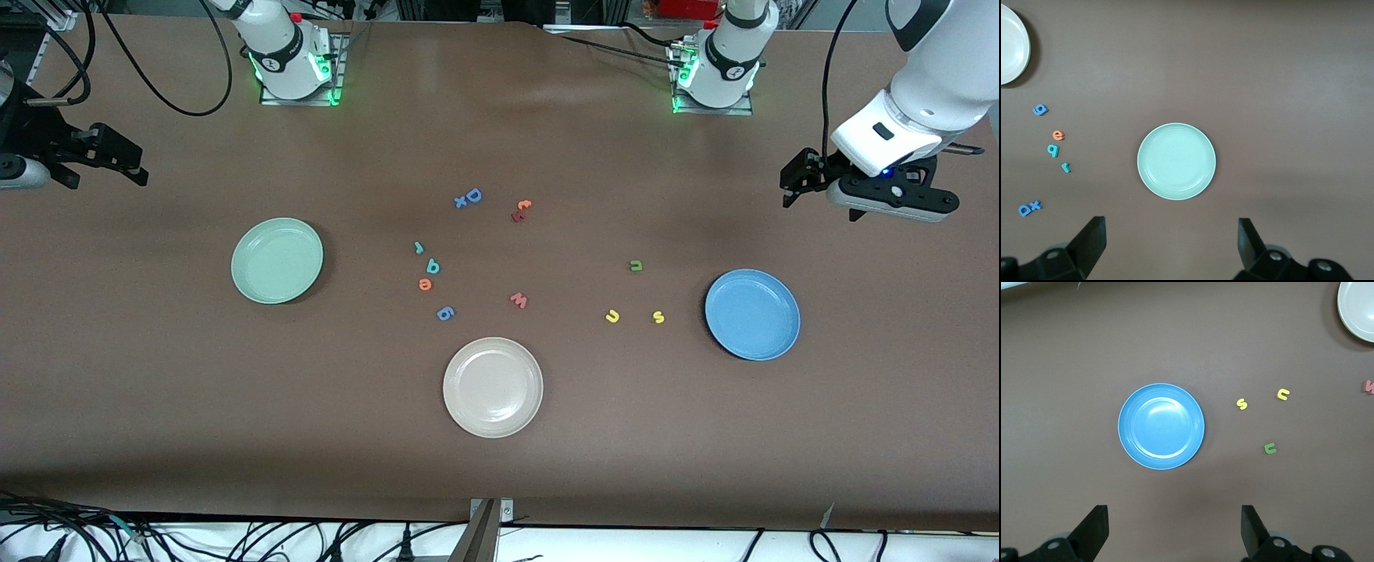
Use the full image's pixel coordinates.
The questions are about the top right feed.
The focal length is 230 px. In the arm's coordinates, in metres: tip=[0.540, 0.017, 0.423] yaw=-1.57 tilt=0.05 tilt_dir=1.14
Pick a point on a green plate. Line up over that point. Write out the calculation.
Green plate: at (1176, 161)
Where the gripper would land: (1190, 148)
Error right in the image ≈ -0.037 m
Error up in the image ≈ -0.034 m
Image right, in the arm's axes = (cos(yaw), sin(yaw)) = (cos(-1.57), sin(-1.57)) = (0.001, -1.000)
Image up, in the arm's axes = (-sin(yaw), cos(yaw)) = (1.000, 0.001)
Move = error right × image right + error up × image up = -0.037 × (0.001, -1.000) + (-0.034) × (1.000, 0.001) = (-0.034, 0.037) m
Target = tip + move = (0.540, 0.017) + (-0.034, 0.037) = (0.506, 0.054) m
Distance to move = √((-0.034)² + 0.037²) = 0.050 m
Lined up already (within 0.02 m)? 0.050 ≥ 0.02, so no
